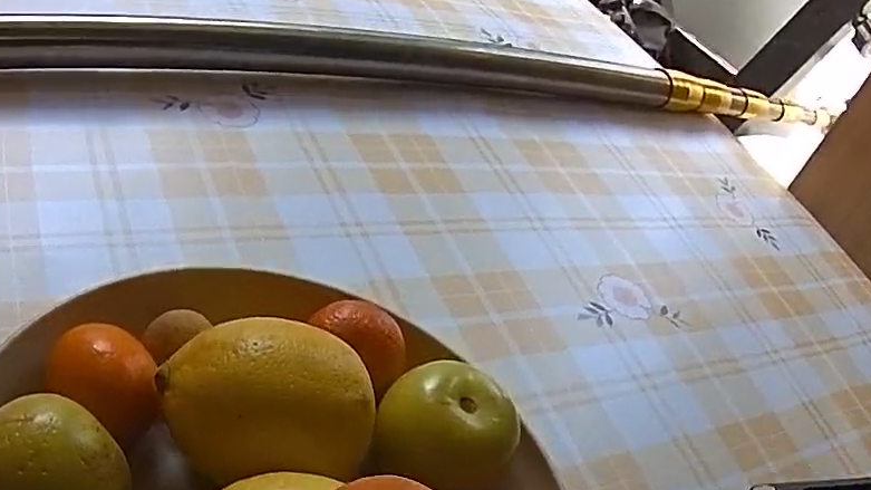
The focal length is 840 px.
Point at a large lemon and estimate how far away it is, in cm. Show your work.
Location: (262, 396)
Edge pixels: (161, 404), (373, 395)
Apparent size = √((373 - 161)² + (404 - 395)²) = 212 px
Actual size ≈ 6.1 cm
Depth = focal length × actual size / apparent size = 840 × 6.1 / 212 = 24.2 cm
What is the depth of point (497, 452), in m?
0.260
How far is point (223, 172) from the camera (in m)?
0.372
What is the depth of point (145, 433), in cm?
25.1
